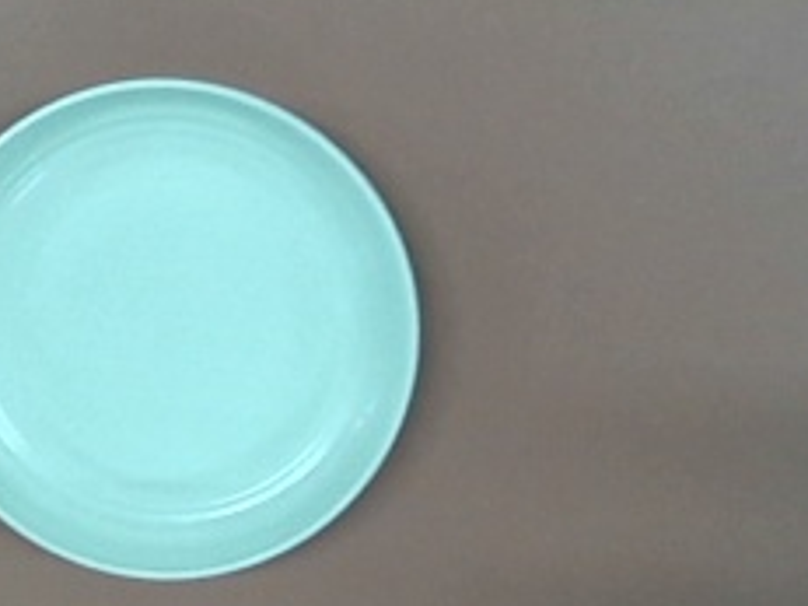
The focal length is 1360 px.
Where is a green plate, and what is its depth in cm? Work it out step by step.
Pixel: (169, 331)
Opposite edges: (73, 558), (257, 100)
Apparent span = sqrt((257 - 73)^2 + (558 - 100)^2) = 494 px
True span: about 19.9 cm
Depth = focal length * true span / apparent span = 1360 * 19.9 / 494 = 54.8 cm
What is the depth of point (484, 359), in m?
0.548
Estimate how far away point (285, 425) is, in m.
0.552
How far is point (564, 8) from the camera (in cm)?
51.9
